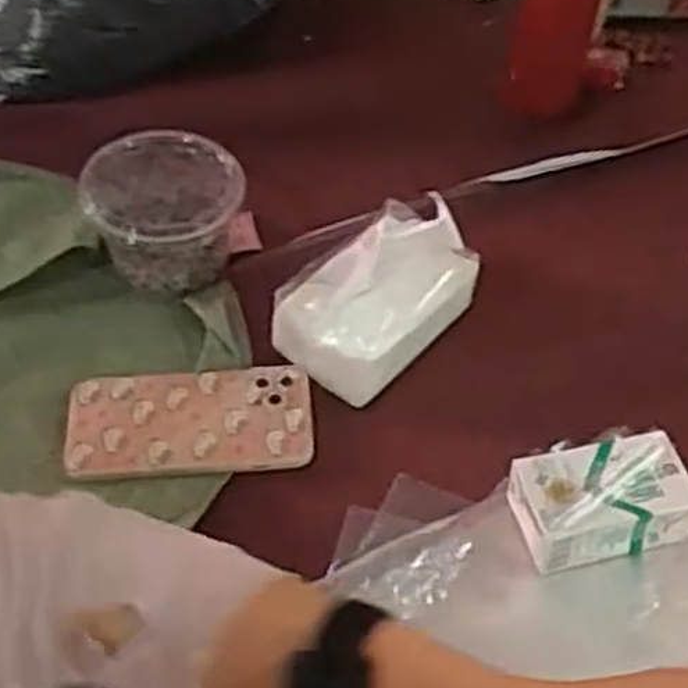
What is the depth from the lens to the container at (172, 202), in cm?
74.8
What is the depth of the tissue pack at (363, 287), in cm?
69.9
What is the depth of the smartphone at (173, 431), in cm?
68.2
